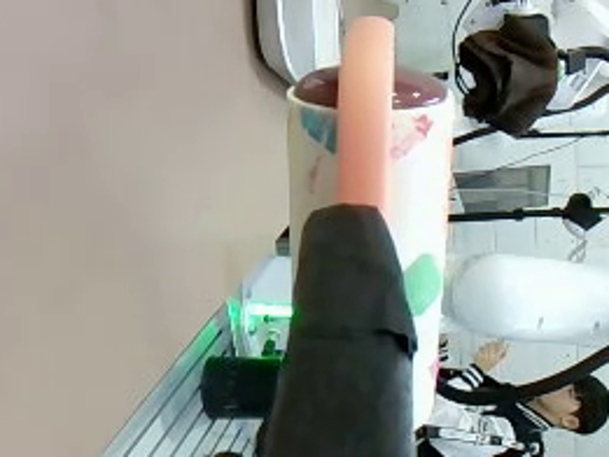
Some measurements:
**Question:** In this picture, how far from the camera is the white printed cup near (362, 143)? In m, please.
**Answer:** It's 0.171 m away.

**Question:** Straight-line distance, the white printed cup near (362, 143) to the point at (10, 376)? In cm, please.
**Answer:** Around 27.1 cm.

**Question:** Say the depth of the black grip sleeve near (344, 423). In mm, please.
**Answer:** Estimated at 100 mm.

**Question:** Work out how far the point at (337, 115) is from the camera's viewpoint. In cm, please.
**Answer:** It's 17.6 cm away.

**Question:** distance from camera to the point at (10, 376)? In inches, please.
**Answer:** It's roughly 14.9 in from the lens.

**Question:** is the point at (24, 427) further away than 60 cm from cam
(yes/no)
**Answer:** No

